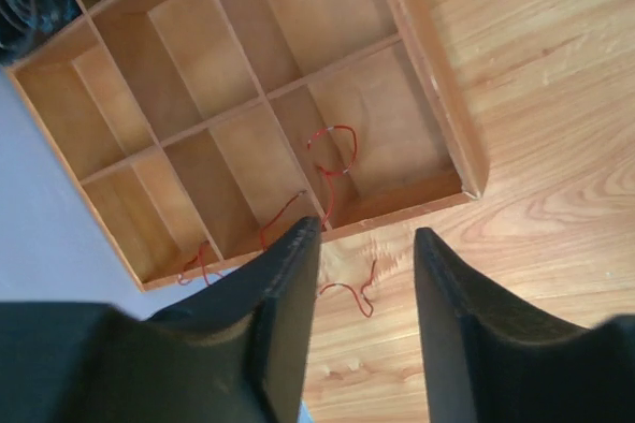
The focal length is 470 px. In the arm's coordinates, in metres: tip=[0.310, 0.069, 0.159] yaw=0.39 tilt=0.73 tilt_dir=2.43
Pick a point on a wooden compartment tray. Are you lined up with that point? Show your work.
Wooden compartment tray: at (263, 43)
Going straight down, the gripper lands at: (455, 156)
Error right in the image ≈ -0.103 m
Error up in the image ≈ 0.062 m
Image right, in the arm's axes = (cos(yaw), sin(yaw)) = (cos(0.39), sin(0.39)) = (0.925, 0.380)
Image up, in the arm's axes = (-sin(yaw), cos(yaw)) = (-0.380, 0.925)
Move = error right * image right + error up * image up = -0.103 * (0.925, 0.380) + 0.062 * (-0.380, 0.925) = (-0.119, 0.018) m
Target = tip + move = (0.310, 0.069) + (-0.119, 0.018) = (0.191, 0.087) m
Length of the move = sqrt((-0.119)^2 + 0.018^2) = 0.120 m
Lined up (within 0.02 m)? 0.120 >= 0.02, so no
